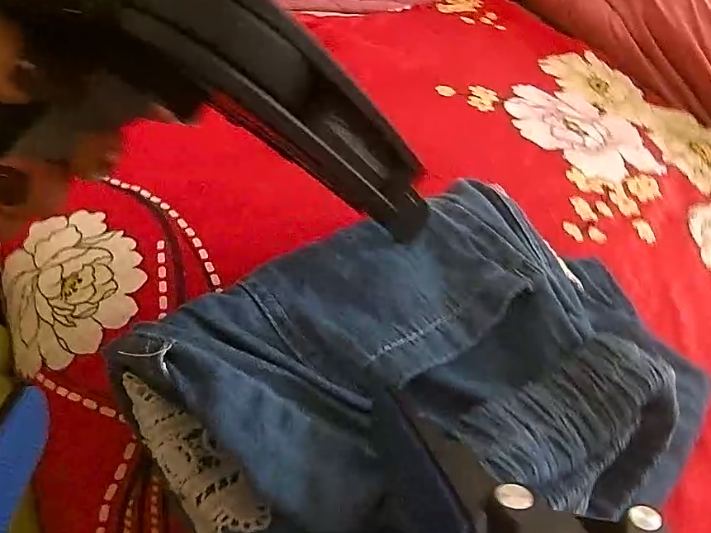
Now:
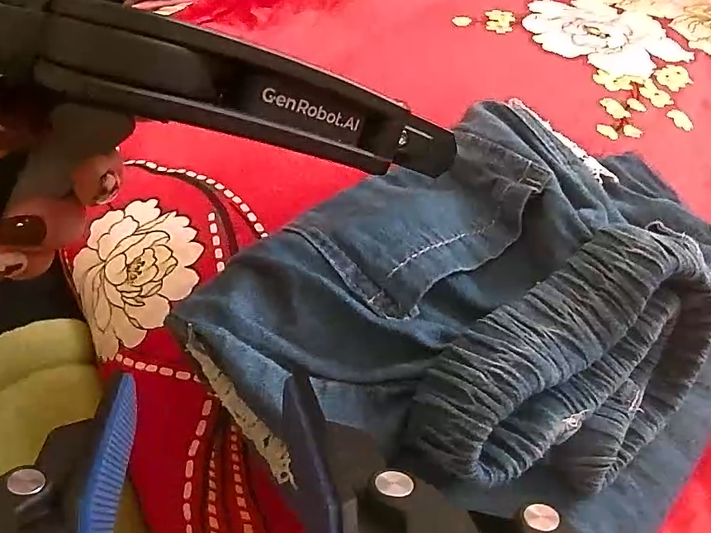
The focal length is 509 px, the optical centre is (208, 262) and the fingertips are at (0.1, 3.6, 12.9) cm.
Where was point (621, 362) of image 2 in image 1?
[592, 468]
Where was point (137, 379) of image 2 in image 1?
[53, 404]
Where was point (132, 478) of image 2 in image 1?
[36, 511]
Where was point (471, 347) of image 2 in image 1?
[471, 435]
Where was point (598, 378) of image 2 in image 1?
[572, 480]
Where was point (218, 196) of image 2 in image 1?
[171, 224]
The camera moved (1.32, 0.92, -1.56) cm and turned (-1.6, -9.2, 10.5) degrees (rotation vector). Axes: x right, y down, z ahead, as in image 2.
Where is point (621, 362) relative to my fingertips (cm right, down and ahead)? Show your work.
Same point in image 1: (592, 468)
Lens distortion: too large to triangulate
Depth: about 11.1 cm
Right of the camera: about 12.2 cm
Down from the camera: about 3.0 cm
From the fingertips = (right, down, depth) - fingertips = (12.2, 3.0, 11.1) - (0.1, 3.6, 12.9) = (12.1, -0.6, -1.8) cm
Between the fingers? no
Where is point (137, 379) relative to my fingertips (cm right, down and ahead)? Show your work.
Same point in image 1: (53, 404)
Lens distortion: too large to triangulate
Depth: about 22.8 cm
Right of the camera: about -3.2 cm
Down from the camera: about 5.4 cm
From the fingertips = (right, down, depth) - fingertips = (-3.2, 5.4, 22.8) - (0.1, 3.6, 12.9) = (-3.3, 1.8, 9.9) cm
Between the fingers? no
